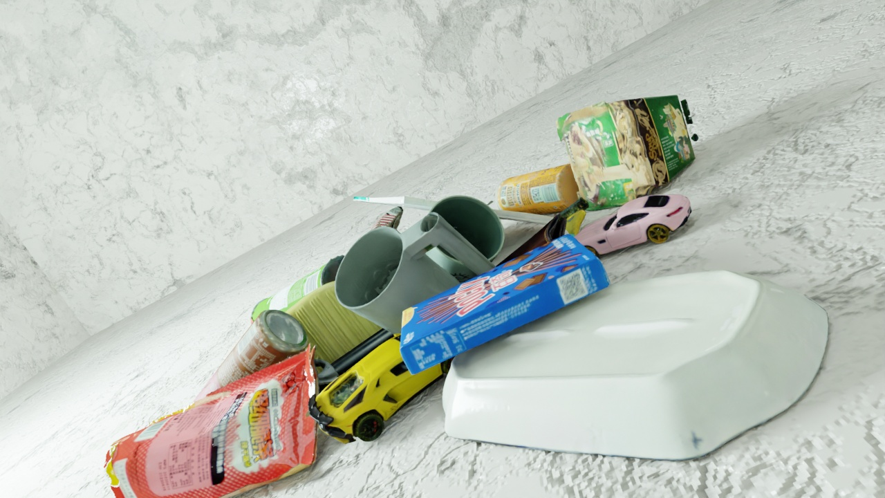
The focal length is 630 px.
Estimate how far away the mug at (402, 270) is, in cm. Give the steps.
Endpoints: (346, 308), (458, 231)
Actual span ≈ 12.7 cm
Apparent span = √((458 − 346)² + (308 − 231)²) = 136 px
Distance = focal length × actual span / apparent span = 630 × 12.7 / 136 = 58.8 cm
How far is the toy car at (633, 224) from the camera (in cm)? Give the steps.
Endpoints: (575, 236), (690, 213)
Actual span ≈ 11.1 cm
Apparent span = √((690 − 575)² + (236 − 213)²) = 117 px
Distance = focal length × actual span / apparent span = 630 × 11.1 / 117 = 59.8 cm
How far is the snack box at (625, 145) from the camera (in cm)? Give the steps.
Endpoints: (569, 162), (690, 122)
Actual span ≈ 14.8 cm
Apparent span = √((690 − 569)² + (162 − 122)²) = 127 px
Distance = focal length × actual span / apparent span = 630 × 14.8 / 127 = 73.4 cm
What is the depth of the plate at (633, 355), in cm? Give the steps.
Endpoints: (451, 364), (820, 364)
Actual span ≈ 24.3 cm
Apparent span = 820 − 451 = 369 px
Distance = focal length × actual span / apparent span = 630 × 24.3 / 369 = 41.5 cm
